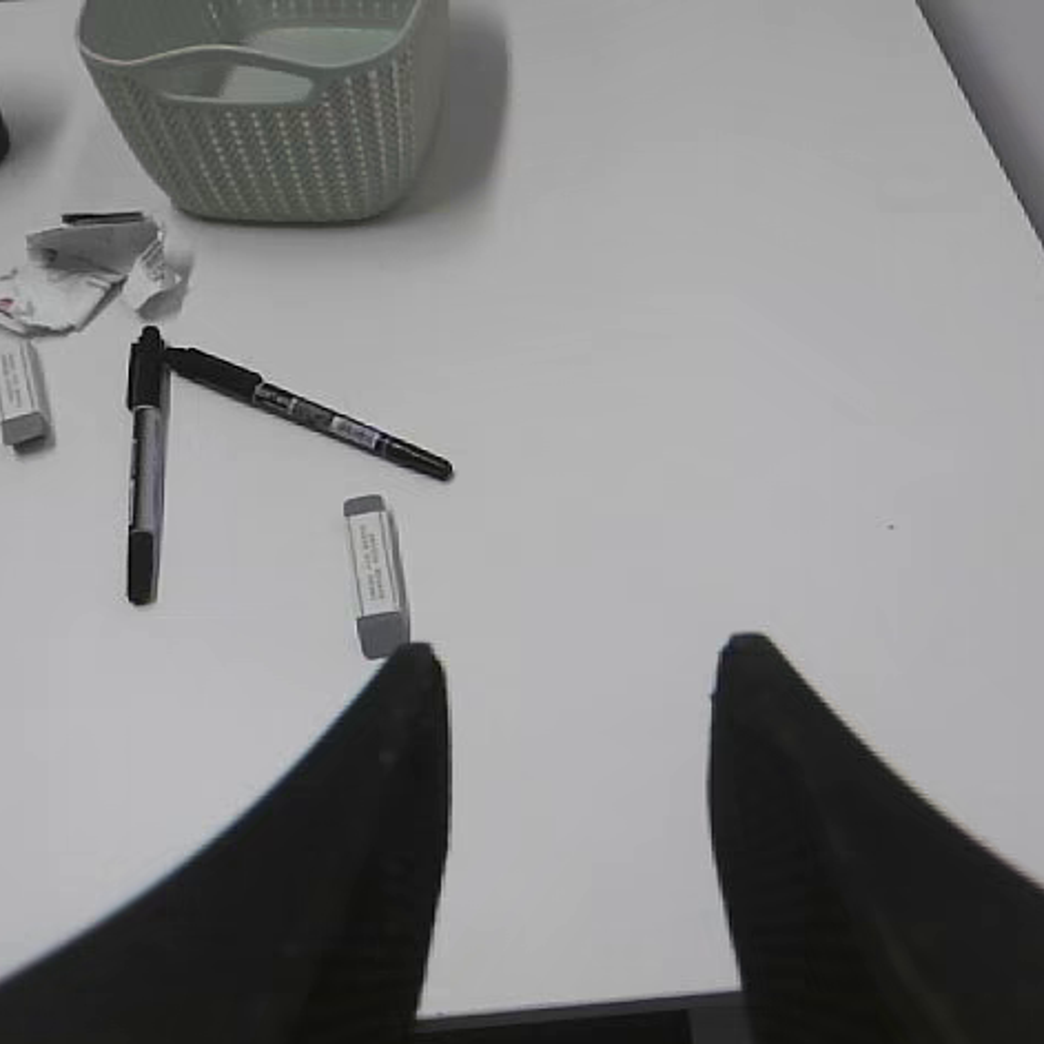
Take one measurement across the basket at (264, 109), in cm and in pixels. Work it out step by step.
Physical size ≈ 14.3 cm
Opposite edges: (111, 110), (437, 110)
Size in the image = 437 - 111 = 326 px
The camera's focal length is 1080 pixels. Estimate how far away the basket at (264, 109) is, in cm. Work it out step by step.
Distance from the camera = focal length × physical size / size in the image = 1080 × 14.3 / 326 = 47.4 cm
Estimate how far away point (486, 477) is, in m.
0.43
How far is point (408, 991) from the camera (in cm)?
9.9
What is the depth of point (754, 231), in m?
0.53
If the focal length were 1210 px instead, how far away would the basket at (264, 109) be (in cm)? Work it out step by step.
Distance from the camera = focal length × physical size / size in the image = 1210 × 14.3 / 326 = 53.1 cm
